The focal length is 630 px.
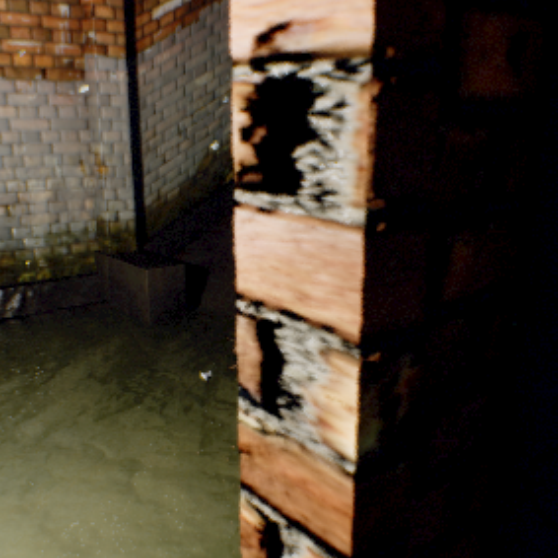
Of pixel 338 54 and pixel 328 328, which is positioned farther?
pixel 328 328

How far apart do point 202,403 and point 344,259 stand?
4.11m

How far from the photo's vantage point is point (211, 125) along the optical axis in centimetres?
604

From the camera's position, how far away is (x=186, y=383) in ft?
15.2

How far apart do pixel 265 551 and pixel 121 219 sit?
4.94m

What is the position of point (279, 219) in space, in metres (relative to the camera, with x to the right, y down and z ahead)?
(0.00, -0.05, 0.59)

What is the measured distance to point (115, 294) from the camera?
17.4ft

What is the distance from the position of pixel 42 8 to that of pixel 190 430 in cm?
334

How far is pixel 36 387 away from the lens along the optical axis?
14.5ft

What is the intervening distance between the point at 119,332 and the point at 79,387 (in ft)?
2.69

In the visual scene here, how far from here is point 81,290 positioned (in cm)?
539

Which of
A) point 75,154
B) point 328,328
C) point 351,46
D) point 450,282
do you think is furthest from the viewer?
point 75,154

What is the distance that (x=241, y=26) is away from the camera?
589 millimetres

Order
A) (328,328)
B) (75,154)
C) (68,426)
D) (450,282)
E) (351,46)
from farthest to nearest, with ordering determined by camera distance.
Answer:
(75,154)
(68,426)
(450,282)
(328,328)
(351,46)

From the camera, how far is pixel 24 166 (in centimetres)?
502

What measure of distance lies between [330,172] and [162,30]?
550 cm

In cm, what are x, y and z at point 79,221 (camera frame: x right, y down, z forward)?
(-170, -47, 539)

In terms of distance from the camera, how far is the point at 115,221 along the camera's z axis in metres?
5.36

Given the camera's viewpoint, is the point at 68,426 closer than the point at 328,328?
No

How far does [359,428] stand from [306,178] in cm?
22

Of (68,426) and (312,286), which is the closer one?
(312,286)

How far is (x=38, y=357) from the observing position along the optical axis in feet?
15.6

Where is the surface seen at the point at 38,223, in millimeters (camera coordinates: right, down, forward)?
(-1968, -433, 5164)
